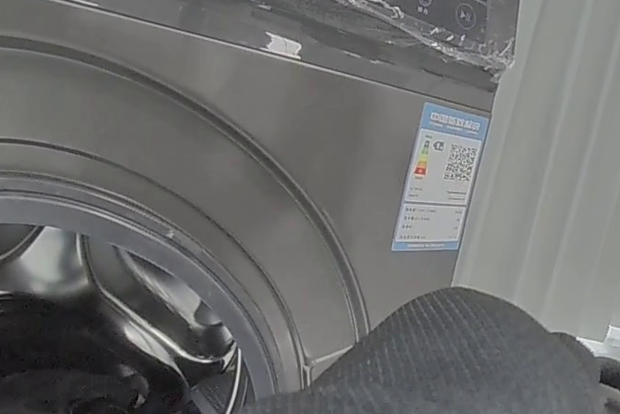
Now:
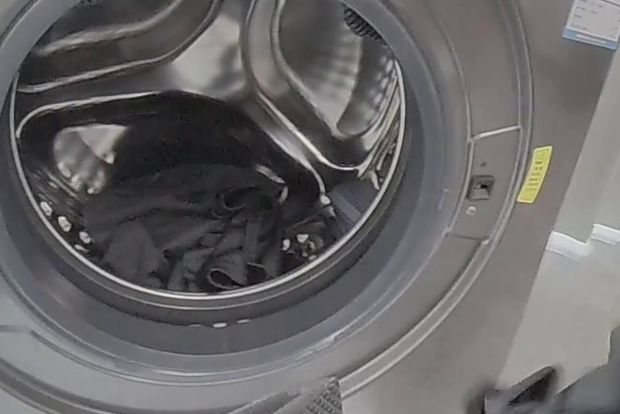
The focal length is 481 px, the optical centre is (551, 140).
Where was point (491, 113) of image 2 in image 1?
[323, 338]
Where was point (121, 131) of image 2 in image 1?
out of view
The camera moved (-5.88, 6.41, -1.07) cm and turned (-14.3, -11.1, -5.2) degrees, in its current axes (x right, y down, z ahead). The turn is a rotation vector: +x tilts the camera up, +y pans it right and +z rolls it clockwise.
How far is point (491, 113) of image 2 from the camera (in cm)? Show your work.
Same point in image 1: (323, 338)
Lens distortion: too large to triangulate
Depth by eye ≈ 36.6 cm
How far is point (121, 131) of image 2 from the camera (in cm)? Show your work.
Same point in image 1: out of view, so can't triangulate
Depth by eye ≈ 41.9 cm
